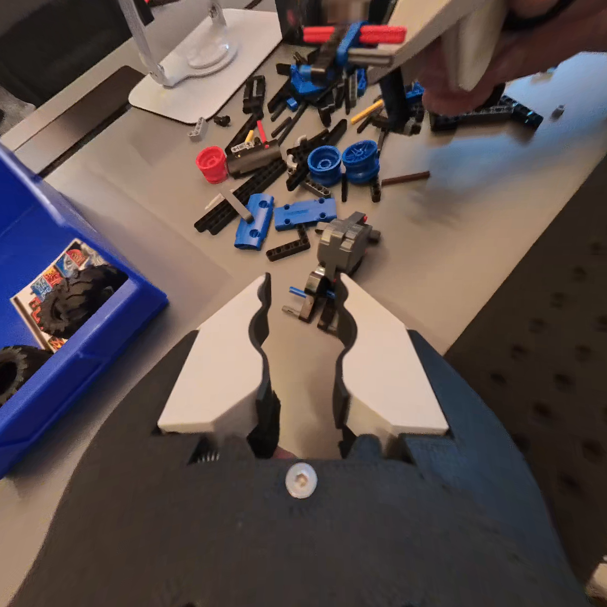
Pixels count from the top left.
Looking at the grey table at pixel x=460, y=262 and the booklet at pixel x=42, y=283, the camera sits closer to the grey table.
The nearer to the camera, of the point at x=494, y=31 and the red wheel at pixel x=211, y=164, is the point at x=494, y=31.
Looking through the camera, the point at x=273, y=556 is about 40 mm away.
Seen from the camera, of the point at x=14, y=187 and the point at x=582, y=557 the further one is the point at x=14, y=187.
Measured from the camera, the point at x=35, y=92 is 942 mm away.
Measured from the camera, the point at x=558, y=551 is 44 mm away.
